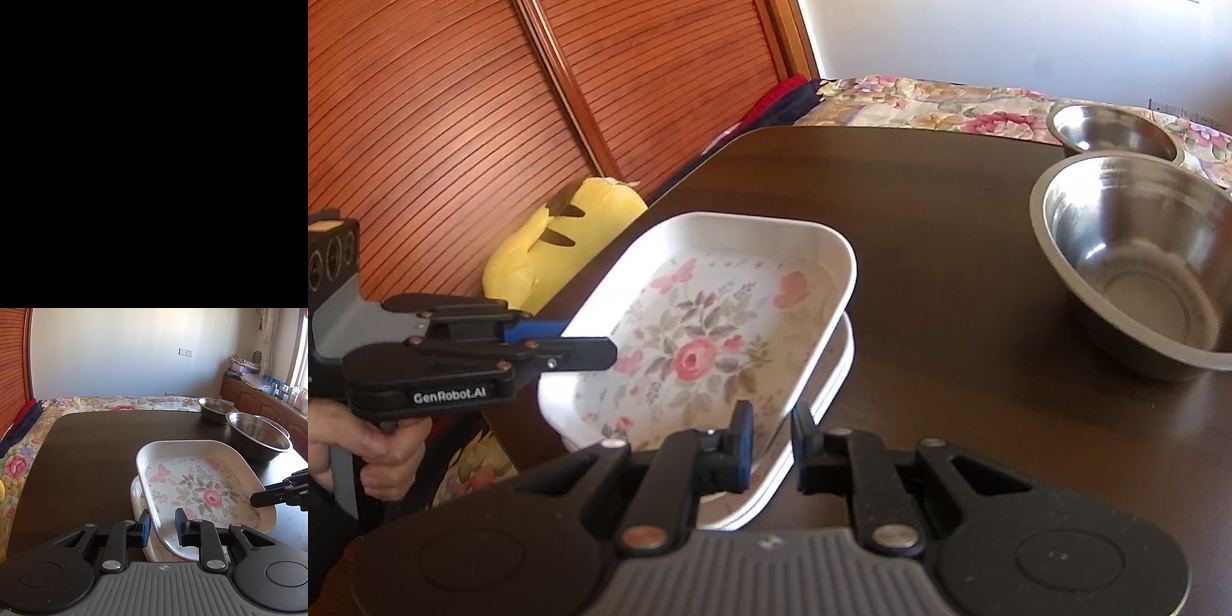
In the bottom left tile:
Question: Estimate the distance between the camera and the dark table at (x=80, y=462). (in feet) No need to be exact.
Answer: 1 ft

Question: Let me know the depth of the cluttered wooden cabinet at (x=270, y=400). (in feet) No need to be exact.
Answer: 4 ft

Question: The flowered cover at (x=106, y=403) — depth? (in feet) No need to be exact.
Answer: 4 ft

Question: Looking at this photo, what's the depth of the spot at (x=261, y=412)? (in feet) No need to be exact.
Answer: 5 ft

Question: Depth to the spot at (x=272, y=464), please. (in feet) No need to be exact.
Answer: 1 ft

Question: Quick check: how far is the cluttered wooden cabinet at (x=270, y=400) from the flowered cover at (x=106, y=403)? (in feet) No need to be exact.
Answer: 5 ft

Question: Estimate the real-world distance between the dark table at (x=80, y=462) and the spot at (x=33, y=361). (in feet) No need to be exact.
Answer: 7 ft

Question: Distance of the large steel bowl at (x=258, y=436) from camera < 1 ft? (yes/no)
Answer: no

